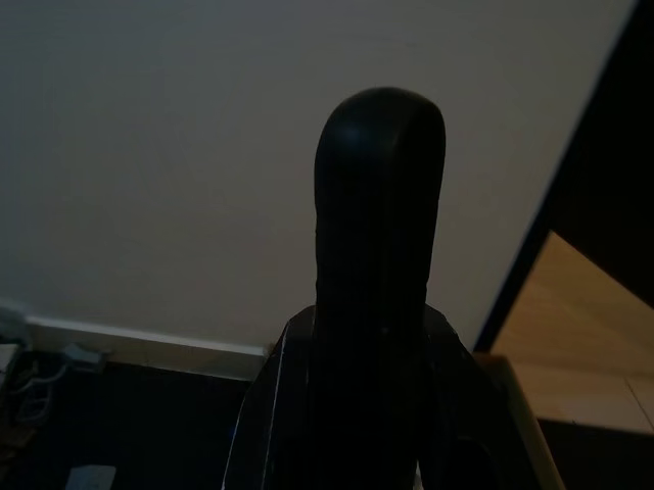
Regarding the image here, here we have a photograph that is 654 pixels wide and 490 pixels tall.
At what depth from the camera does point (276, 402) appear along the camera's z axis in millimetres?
63

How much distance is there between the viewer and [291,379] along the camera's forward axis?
0.066 meters

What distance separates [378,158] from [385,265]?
0.016 meters

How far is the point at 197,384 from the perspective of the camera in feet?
2.611

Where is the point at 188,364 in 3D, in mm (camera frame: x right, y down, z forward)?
(-269, 251, 806)

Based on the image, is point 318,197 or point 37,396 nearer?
point 318,197

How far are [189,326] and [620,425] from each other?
2.793 ft

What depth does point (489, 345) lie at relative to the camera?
743mm

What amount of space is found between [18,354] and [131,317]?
247 millimetres

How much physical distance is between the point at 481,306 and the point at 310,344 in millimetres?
671

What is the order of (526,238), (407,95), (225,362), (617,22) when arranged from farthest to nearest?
(225,362) > (526,238) > (617,22) > (407,95)

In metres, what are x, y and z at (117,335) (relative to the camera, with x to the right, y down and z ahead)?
(-0.393, 0.186, 0.775)

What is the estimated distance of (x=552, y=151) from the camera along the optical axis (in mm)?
509

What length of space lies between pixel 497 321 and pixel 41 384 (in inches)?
32.28

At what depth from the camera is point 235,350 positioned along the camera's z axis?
0.776 meters

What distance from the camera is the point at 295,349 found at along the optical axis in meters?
0.073

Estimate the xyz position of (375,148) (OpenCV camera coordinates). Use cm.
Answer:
(0.7, -1.3, 6.1)

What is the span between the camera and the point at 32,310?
0.766 m

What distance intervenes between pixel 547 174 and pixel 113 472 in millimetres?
778

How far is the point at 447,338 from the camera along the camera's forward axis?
3.01 inches

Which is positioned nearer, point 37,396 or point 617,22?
point 617,22

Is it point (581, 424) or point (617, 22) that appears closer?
point (617, 22)

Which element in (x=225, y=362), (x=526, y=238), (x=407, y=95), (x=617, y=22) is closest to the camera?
(x=407, y=95)
